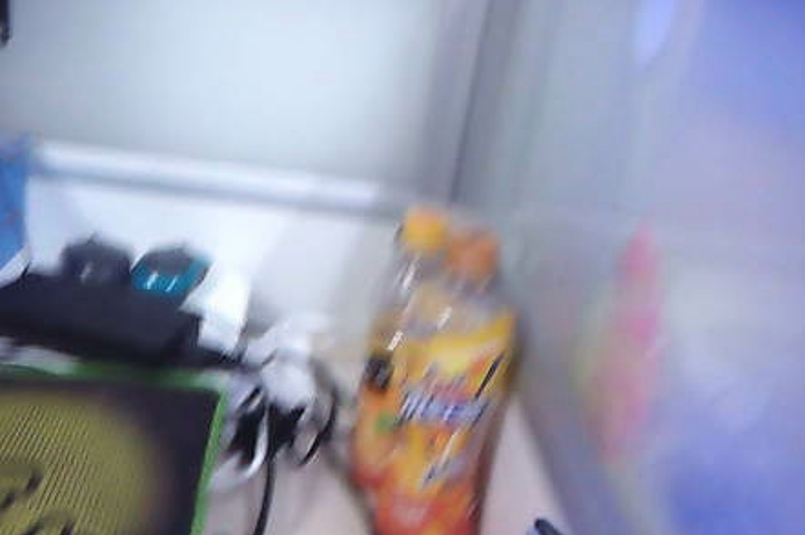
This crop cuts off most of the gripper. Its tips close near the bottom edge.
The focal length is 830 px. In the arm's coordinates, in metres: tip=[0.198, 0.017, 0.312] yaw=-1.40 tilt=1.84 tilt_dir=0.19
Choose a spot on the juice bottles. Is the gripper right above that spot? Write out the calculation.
Juice bottles: pixel (432, 403)
Where the gripper would land: below the image
Offset right in the image ≈ 0.111 m
Offset up in the image ≈ 0.366 m
Image right, in the arm's axes = (cos(yaw), sin(yaw)) = (cos(-1.40), sin(-1.40)) = (0.170, -0.985)
Image up, in the arm's axes = (-sin(yaw), cos(yaw)) = (0.985, 0.170)
Move = offset right × image right + offset up × image up = 0.111 × (0.170, -0.985) + 0.366 × (0.985, 0.170) = (0.379, -0.047) m
Goal = tip + move = (0.198, 0.017) + (0.379, -0.047) = (0.577, -0.030) m
Distance to move = √(0.379² + (-0.047)²) = 0.382 m
Lined up (within 0.02 m)? 0.382 ≥ 0.02, so no
